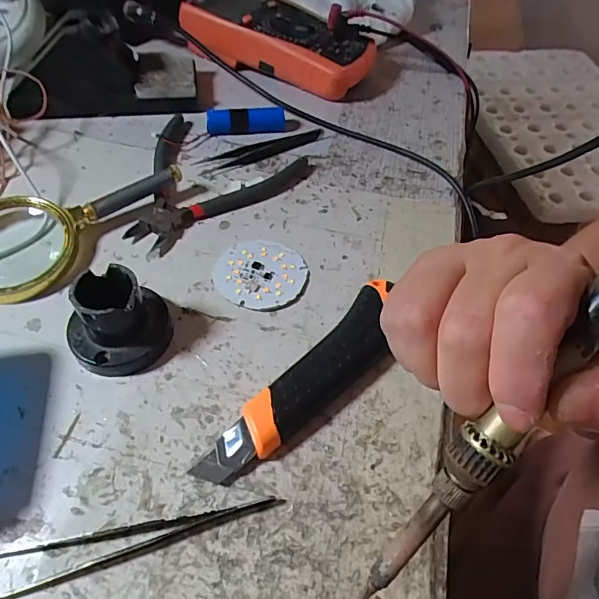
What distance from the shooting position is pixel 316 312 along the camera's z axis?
305 millimetres

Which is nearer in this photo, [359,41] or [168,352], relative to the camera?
[168,352]

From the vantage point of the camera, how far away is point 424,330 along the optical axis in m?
0.160

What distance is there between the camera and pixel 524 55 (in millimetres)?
1180

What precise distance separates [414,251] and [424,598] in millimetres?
213

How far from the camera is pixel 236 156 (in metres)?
0.388

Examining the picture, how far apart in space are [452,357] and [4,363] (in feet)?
0.816

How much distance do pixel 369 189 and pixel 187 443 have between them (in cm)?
23.9

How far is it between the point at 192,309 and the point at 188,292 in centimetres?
1.4

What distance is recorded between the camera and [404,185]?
385mm

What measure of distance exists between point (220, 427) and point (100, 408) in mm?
66

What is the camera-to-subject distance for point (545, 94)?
1.083 m

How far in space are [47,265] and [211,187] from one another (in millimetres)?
132

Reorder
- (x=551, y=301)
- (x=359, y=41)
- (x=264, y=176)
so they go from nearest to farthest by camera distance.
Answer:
1. (x=551, y=301)
2. (x=264, y=176)
3. (x=359, y=41)

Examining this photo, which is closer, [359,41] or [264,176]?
[264,176]

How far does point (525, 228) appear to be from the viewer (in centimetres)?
86.4

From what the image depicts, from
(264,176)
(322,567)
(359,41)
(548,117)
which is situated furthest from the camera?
(548,117)

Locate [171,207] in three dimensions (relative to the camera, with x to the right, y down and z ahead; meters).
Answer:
(-0.094, -0.067, 0.350)

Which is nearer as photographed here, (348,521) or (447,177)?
(348,521)

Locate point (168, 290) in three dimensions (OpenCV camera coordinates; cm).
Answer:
(-8.5, -0.6, 30.9)

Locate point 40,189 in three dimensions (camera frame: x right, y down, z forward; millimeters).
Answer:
(-199, -84, 365)

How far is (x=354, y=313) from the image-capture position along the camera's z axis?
11.19 inches

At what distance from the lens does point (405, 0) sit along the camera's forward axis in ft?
1.730
